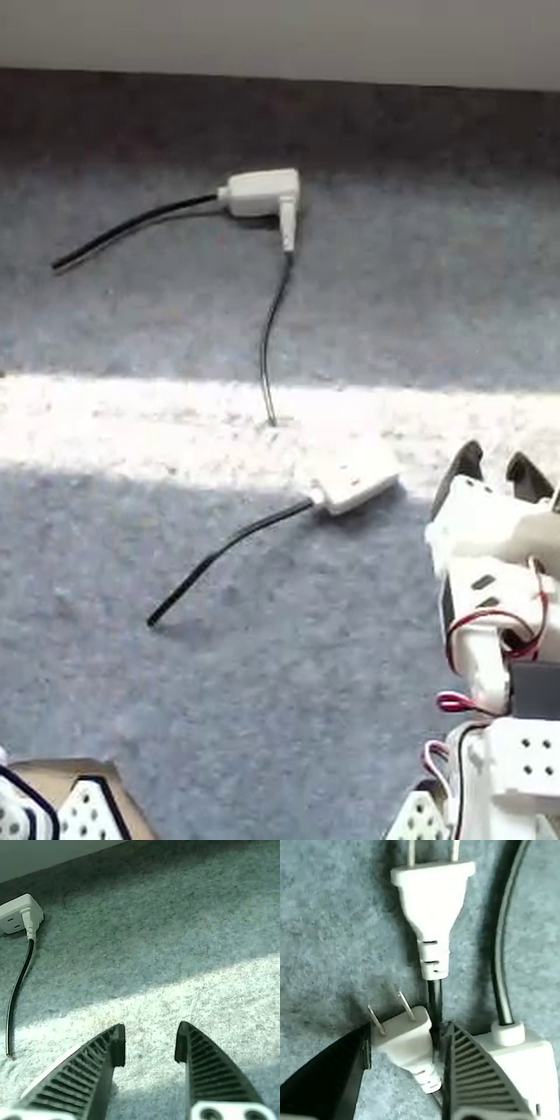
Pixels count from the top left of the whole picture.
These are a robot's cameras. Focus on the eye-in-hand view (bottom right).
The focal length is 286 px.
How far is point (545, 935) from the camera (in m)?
0.103
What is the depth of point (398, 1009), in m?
0.115
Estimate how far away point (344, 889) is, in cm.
9.6
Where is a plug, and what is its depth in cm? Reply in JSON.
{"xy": [402, 1030], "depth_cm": 11.0}
